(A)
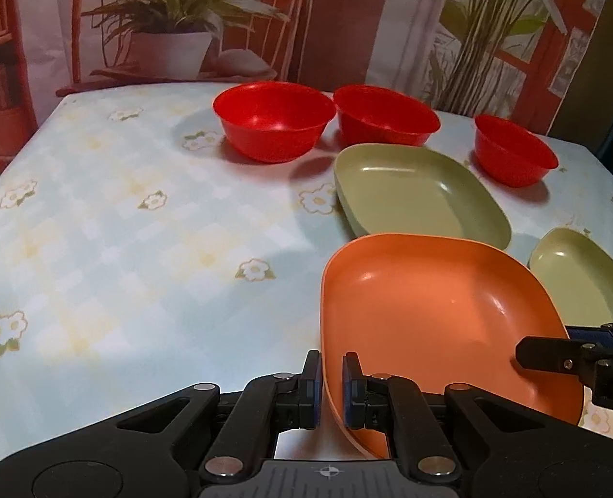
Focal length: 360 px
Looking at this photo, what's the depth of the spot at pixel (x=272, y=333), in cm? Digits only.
22
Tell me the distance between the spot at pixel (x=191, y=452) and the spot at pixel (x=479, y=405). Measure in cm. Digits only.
7
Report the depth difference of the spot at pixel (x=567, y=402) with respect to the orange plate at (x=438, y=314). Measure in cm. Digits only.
-7
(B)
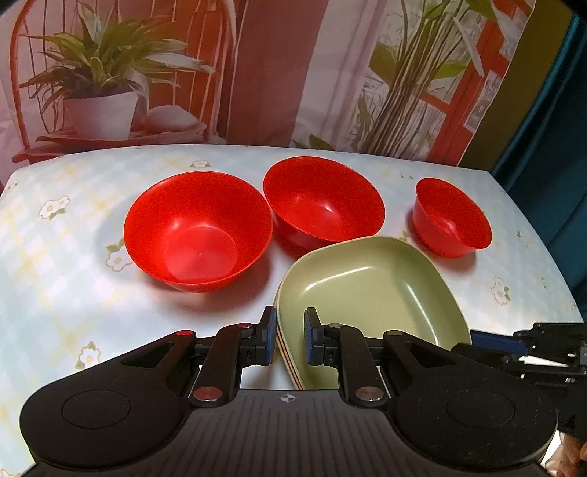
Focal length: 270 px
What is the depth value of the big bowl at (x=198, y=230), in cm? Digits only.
25
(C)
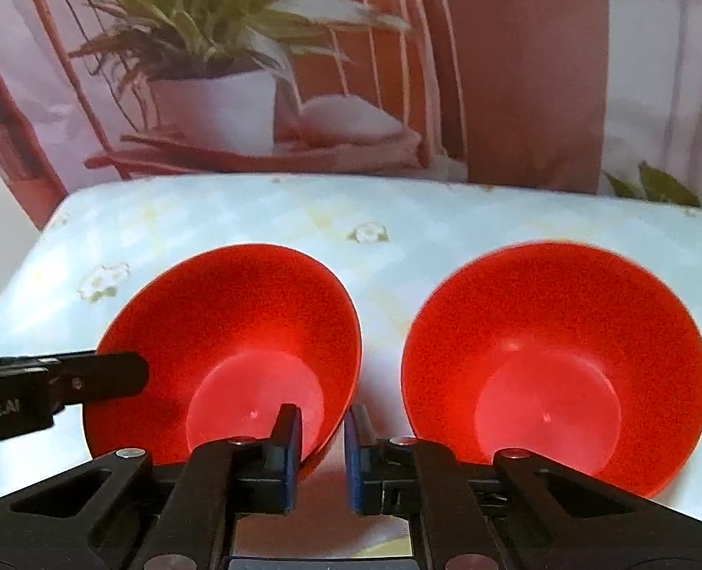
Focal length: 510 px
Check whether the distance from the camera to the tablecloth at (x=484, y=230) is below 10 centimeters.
No.
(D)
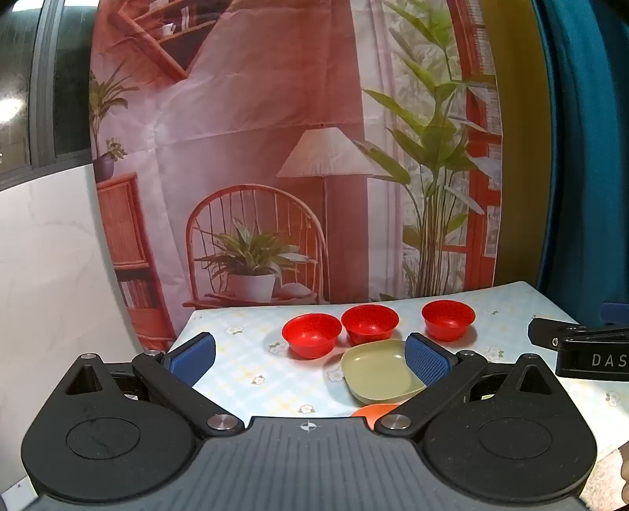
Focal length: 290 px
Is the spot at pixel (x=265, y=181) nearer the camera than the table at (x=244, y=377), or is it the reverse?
table at (x=244, y=377)
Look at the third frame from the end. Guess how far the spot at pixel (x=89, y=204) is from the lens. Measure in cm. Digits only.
25
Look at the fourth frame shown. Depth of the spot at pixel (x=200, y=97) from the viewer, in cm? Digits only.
67
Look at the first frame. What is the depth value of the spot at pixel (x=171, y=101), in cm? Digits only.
43
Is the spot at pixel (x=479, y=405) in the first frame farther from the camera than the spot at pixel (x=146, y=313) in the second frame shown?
No.
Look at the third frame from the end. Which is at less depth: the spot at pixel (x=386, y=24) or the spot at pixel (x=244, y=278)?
spot at pixel (x=244, y=278)
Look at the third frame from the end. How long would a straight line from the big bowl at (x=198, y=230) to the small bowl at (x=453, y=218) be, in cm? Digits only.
34
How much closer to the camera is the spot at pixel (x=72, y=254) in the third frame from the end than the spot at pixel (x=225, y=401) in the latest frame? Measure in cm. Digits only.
26
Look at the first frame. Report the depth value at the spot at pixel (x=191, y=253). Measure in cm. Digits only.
26
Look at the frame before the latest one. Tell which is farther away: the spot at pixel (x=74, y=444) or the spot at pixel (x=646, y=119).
spot at pixel (x=646, y=119)
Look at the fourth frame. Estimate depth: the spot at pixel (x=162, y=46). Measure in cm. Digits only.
61
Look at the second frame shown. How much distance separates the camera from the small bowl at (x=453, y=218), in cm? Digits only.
34
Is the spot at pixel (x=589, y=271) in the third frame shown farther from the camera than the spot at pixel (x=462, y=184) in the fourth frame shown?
No.
